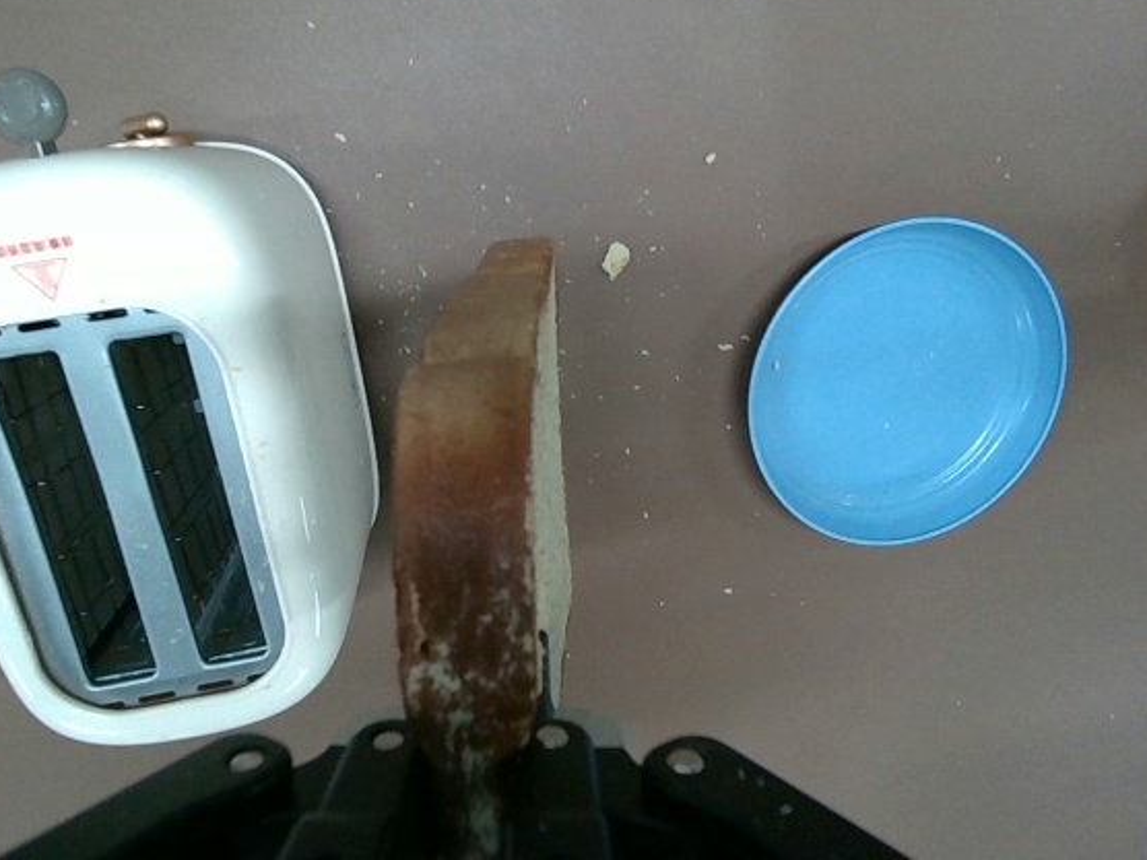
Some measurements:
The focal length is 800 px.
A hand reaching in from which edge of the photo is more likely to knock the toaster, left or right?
left

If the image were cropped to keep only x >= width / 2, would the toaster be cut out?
yes

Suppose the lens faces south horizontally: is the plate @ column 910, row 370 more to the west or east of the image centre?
west

